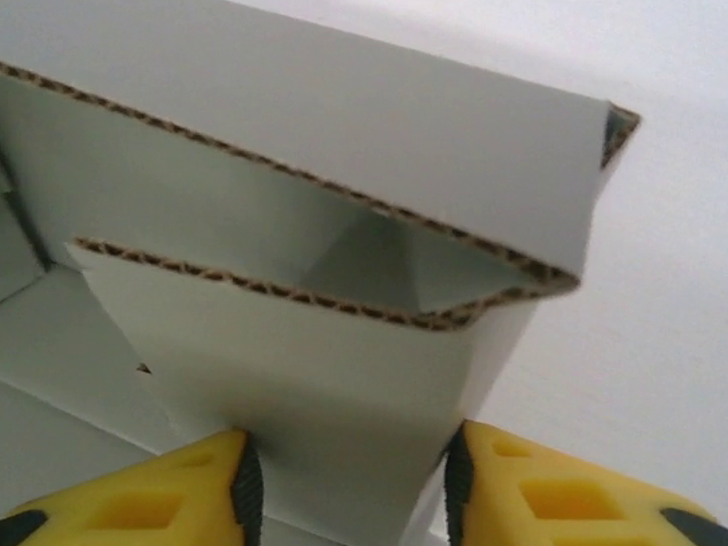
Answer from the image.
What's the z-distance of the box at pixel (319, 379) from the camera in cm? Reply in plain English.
The distance from the camera to the box at pixel (319, 379) is 7.0 centimetres.

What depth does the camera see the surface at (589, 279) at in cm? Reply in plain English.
The surface at (589, 279) sits 15.3 centimetres from the camera.

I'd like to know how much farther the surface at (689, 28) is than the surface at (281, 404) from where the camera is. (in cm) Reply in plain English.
The distance from the camera to the surface at (689, 28) minus the distance to the surface at (281, 404) comes out to 9.2 centimetres.

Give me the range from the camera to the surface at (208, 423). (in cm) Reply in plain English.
Seen from the camera, the surface at (208, 423) lies at a depth of 9.2 centimetres.

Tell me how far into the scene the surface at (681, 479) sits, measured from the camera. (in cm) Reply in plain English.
Relative to the camera, the surface at (681, 479) sits at a depth of 13.9 centimetres.

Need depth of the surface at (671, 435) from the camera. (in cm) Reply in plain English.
The surface at (671, 435) has a depth from the camera of 14.2 centimetres.

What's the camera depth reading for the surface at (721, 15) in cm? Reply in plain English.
The range from the camera to the surface at (721, 15) is 17.0 centimetres.

